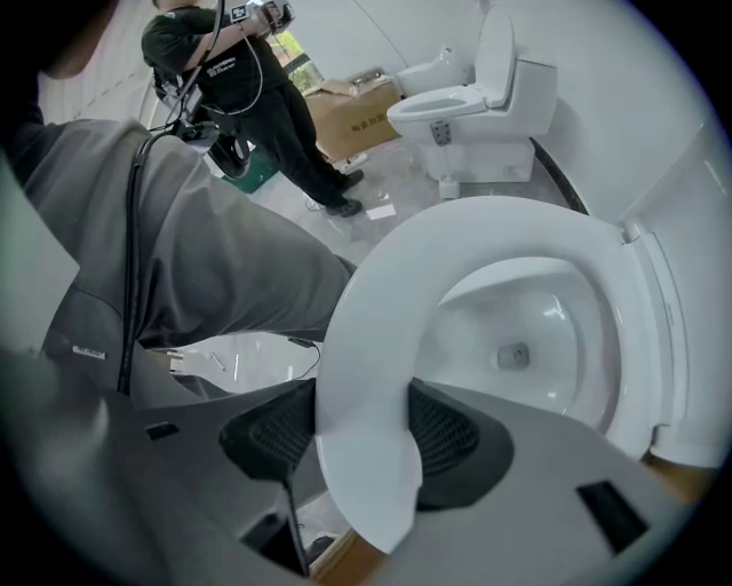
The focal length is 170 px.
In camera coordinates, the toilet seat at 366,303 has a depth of 91 mm.
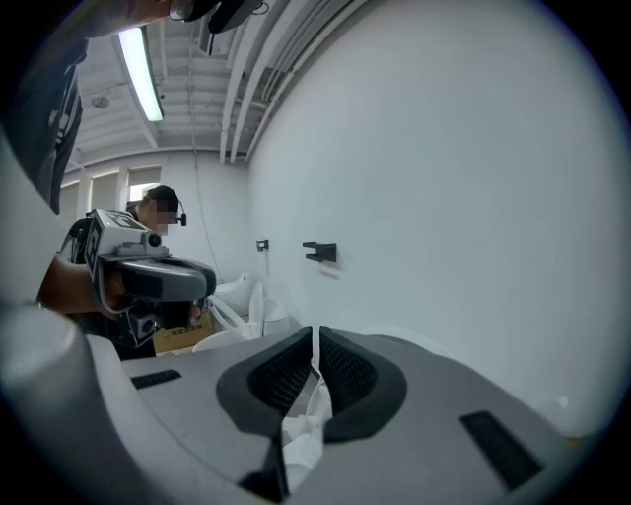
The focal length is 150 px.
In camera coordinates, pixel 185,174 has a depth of 1825 mm.
